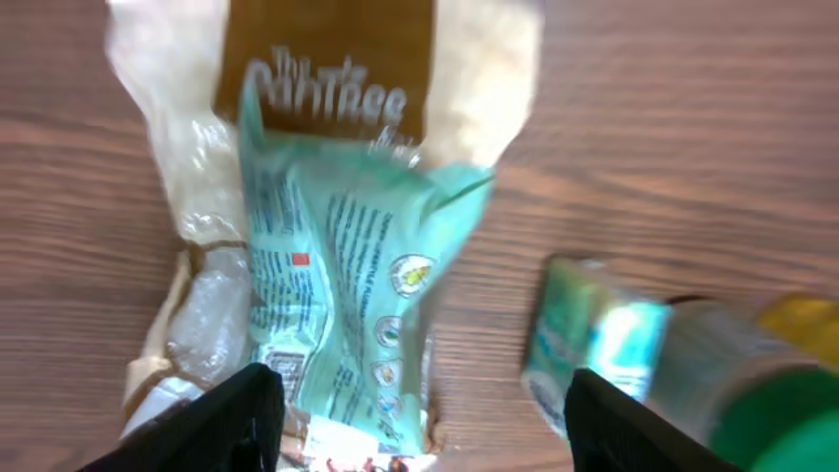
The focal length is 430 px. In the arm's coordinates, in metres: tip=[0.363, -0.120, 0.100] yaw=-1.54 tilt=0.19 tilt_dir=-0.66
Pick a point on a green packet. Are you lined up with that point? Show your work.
Green packet: at (348, 262)
Spot straight below the gripper: (406, 327)
Error right in the picture: about -0.015 m
Error up in the picture: about 0.018 m
Picture right, in the arm's axes = (cos(yaw), sin(yaw)) = (cos(-1.54), sin(-1.54)) = (0.031, -1.000)
Picture up, in the arm's axes = (-sin(yaw), cos(yaw)) = (1.000, 0.031)
Move = error right * picture right + error up * picture up = -0.015 * (0.031, -1.000) + 0.018 * (1.000, 0.031) = (0.018, 0.016) m
Target = tip + move = (0.363, -0.120) + (0.018, 0.016) = (0.381, -0.104) m
Length of the move = sqrt(0.018^2 + 0.016^2) = 0.024 m
Lined up (within 0.02 m)? 0.024 >= 0.02, so no
